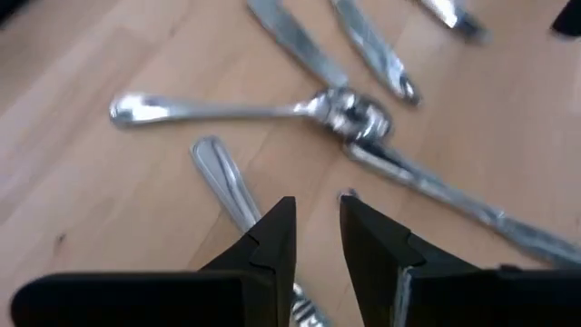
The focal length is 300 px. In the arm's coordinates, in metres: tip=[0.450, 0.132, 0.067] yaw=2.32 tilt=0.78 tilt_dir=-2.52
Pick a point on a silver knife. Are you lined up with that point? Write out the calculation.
Silver knife: pixel (378, 54)
Going straight down, the gripper lands at: (295, 238)
Error right in the image ≈ 0.060 m
Error up in the image ≈ 0.132 m
Image right, in the arm's axes = (cos(yaw), sin(yaw)) = (cos(2.32), sin(2.32)) = (-0.681, 0.732)
Image up, in the arm's axes = (-sin(yaw), cos(yaw)) = (-0.732, -0.681)
Move = error right · image right + error up · image up = 0.060 · (-0.681, 0.732) + 0.132 · (-0.732, -0.681) = (-0.137, -0.046) m
New position = tip + move = (0.450, 0.132) + (-0.137, -0.046) = (0.313, 0.086) m
Distance to move = √((-0.137)² + (-0.046)²) = 0.145 m
Lined up (within 0.02 m)? 0.145 ≥ 0.02, so no
